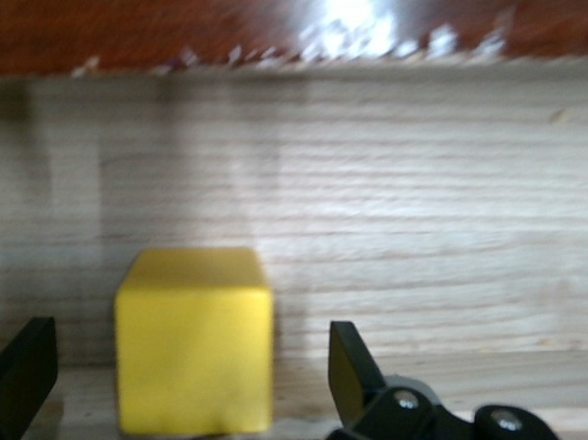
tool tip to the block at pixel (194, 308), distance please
1.6 cm
